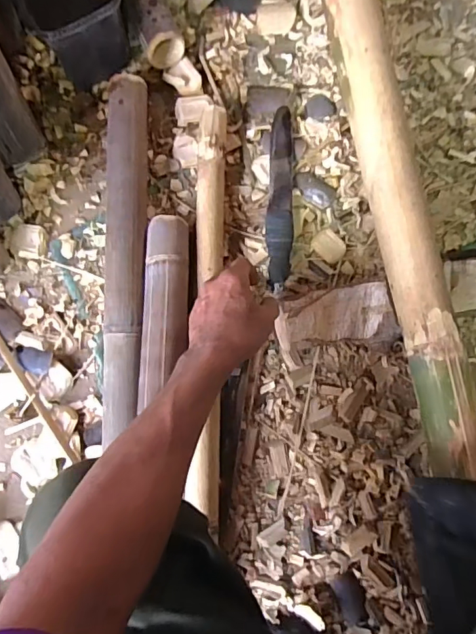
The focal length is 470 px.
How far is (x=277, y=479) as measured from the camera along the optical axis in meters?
0.598

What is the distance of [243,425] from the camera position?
23.87 inches

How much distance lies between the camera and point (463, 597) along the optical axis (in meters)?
0.451

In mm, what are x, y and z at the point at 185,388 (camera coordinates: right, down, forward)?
(-45, 62, 401)

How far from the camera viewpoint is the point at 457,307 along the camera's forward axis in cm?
59.2

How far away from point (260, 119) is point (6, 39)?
0.371 m

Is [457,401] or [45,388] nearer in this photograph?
[457,401]

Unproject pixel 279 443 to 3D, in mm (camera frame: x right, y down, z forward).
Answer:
(54, 164, 609)

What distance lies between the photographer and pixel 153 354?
21.84 inches

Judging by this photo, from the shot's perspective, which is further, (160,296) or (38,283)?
(38,283)

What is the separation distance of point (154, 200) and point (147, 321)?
0.188m

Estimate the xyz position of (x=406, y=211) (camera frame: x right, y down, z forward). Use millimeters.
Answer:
(193, -121, 559)

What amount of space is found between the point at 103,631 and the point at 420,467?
1.449ft

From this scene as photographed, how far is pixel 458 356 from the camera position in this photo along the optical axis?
21.22 inches

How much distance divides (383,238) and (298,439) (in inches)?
10.71

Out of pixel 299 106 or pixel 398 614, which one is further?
pixel 299 106

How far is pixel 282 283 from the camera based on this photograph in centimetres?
62.9

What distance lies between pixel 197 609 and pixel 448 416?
33.6 cm

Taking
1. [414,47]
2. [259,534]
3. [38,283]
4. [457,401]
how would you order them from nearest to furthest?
[457,401], [259,534], [38,283], [414,47]

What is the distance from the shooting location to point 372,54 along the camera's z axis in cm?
58.1

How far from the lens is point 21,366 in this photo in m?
0.617

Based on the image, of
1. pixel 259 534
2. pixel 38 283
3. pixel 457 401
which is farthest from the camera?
pixel 38 283

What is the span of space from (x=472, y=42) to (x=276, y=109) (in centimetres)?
30.0
